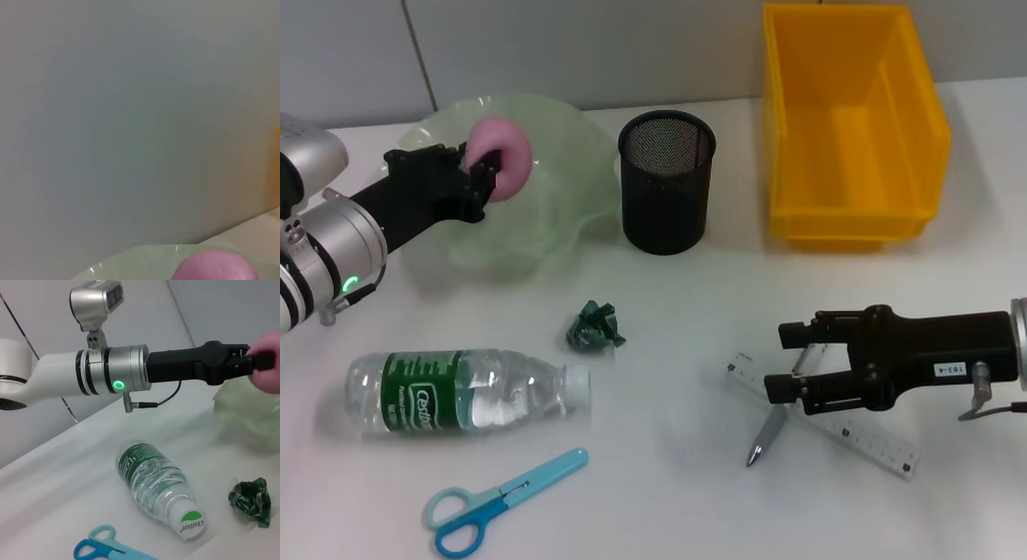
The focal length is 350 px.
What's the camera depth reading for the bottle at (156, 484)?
360 mm
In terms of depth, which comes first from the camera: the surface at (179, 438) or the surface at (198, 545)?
the surface at (198, 545)
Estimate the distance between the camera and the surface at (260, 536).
312 mm
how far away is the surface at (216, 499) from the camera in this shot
381 mm
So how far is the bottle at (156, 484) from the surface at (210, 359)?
146 mm
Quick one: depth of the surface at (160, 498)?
347 mm
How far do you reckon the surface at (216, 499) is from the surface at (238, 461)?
67 mm
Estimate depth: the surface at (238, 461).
423 mm
